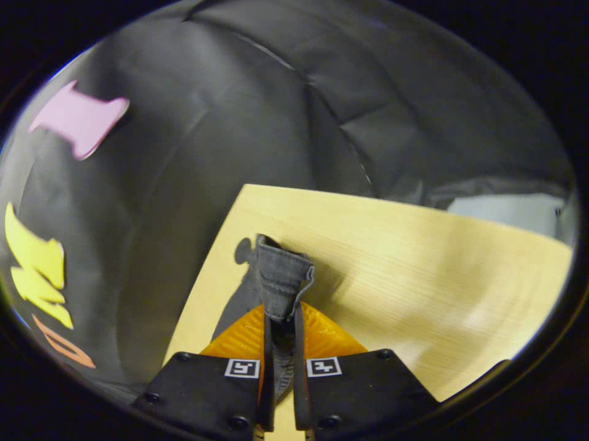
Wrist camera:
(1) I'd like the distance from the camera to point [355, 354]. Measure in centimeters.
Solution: 6.3cm
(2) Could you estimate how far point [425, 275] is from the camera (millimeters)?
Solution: 140mm
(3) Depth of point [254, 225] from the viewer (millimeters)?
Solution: 364mm
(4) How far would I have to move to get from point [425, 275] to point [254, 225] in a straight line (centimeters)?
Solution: 29.7cm
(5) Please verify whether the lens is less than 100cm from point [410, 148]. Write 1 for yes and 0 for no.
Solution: 1
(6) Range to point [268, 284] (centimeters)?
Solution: 12.2cm
